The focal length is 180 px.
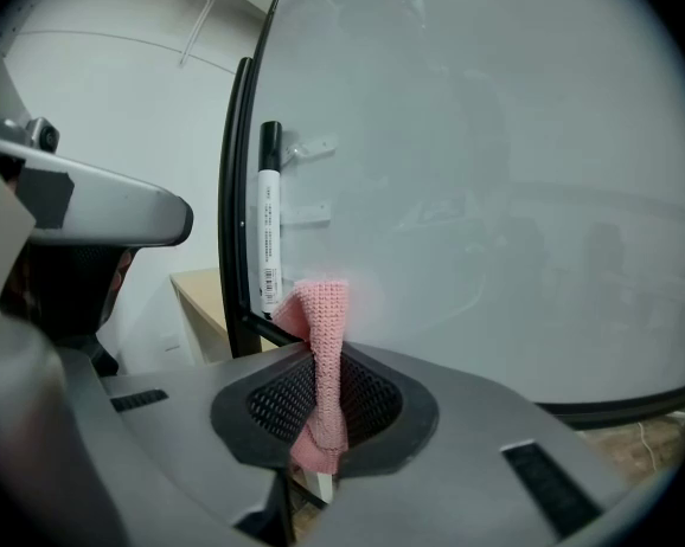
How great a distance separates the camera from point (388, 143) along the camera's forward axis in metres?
0.075

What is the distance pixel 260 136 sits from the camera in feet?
0.333

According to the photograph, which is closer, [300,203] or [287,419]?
[287,419]

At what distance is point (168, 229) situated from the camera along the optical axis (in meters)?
0.056

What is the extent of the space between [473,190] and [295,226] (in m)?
0.102

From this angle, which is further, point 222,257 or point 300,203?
point 222,257

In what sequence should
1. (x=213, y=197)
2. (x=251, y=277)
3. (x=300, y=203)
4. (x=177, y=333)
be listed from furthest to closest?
(x=213, y=197)
(x=177, y=333)
(x=251, y=277)
(x=300, y=203)

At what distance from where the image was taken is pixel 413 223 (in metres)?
0.077

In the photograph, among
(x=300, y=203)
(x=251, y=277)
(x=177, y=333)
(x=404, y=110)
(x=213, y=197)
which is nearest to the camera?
(x=404, y=110)

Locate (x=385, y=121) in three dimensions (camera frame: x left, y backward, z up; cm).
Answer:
(-2.3, -7.3, 7.8)

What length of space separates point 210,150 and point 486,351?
1.368m

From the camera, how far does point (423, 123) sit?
0.064m

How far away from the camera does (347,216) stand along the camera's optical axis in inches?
3.69

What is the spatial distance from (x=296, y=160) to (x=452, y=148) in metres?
0.094

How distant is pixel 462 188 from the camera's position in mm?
63

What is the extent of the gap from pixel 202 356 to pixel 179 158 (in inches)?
44.95

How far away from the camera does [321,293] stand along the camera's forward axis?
0.320ft

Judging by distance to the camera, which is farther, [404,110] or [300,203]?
[300,203]

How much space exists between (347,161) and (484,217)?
0.073 m

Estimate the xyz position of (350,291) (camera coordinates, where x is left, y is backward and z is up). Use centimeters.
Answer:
(-0.4, -10.0, -1.0)

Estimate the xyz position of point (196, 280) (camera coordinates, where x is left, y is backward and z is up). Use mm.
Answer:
(632, -643, -38)

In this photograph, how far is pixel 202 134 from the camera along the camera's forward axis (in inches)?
28.12
